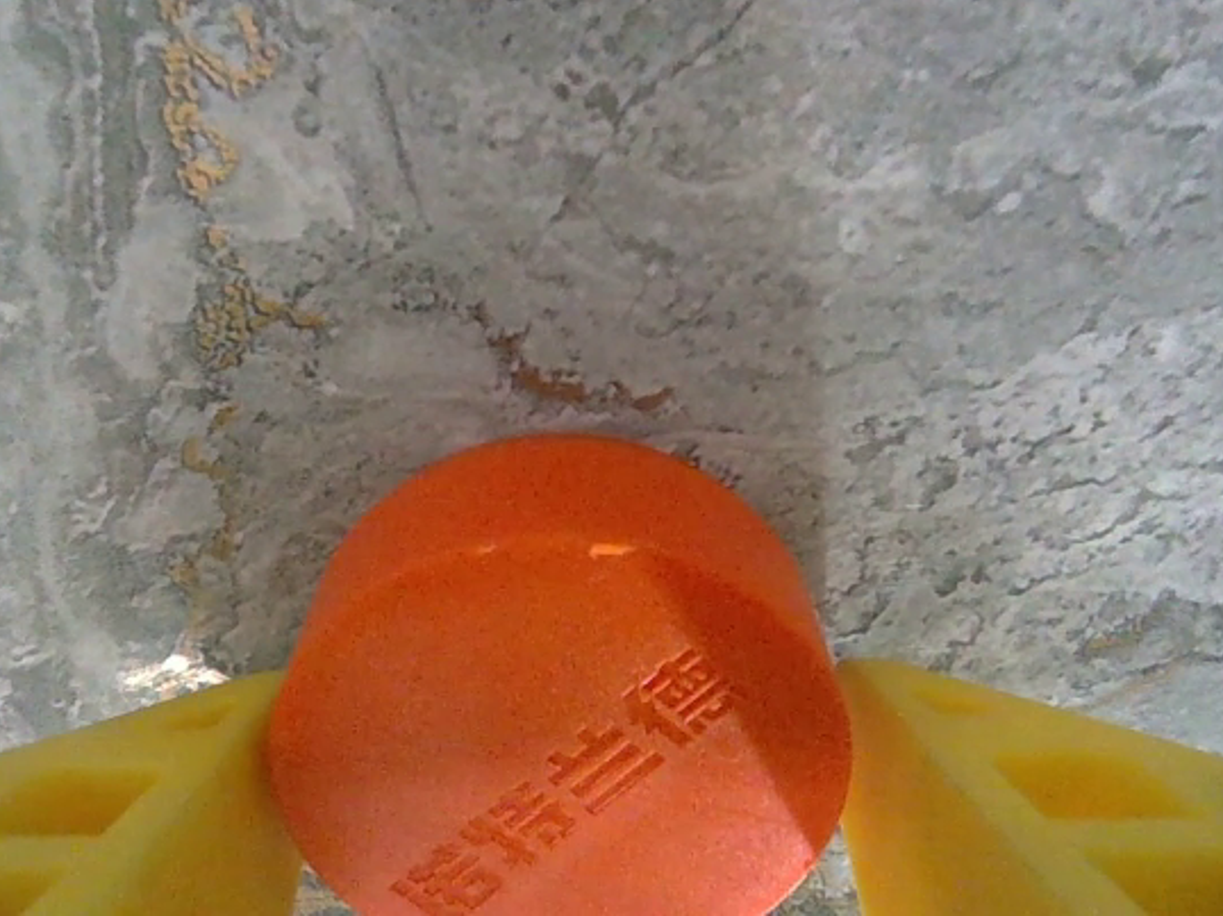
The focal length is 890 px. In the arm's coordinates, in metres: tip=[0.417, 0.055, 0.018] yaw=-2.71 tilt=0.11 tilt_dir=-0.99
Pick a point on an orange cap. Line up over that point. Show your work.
Orange cap: at (558, 698)
Where the gripper would land: (574, 707)
Offset right in the image ~ -0.001 m
Offset up in the image ~ 0.014 m
Image right, in the arm's axes = (cos(yaw), sin(yaw)) = (cos(-2.71), sin(-2.71)) = (-0.908, -0.418)
Image up, in the arm's axes = (-sin(yaw), cos(yaw)) = (0.418, -0.908)
Move = offset right * image right + offset up * image up = -0.001 * (-0.908, -0.418) + 0.014 * (0.418, -0.908) = (0.007, -0.012) m
Goal = tip + move = (0.417, 0.055) + (0.007, -0.012) = (0.424, 0.043) m
Distance to move = sqrt(0.007**2 + (-0.012)**2) = 0.014 m
Lined up to begin with (within 0.02 m)? 0.014 < 0.02, so yes
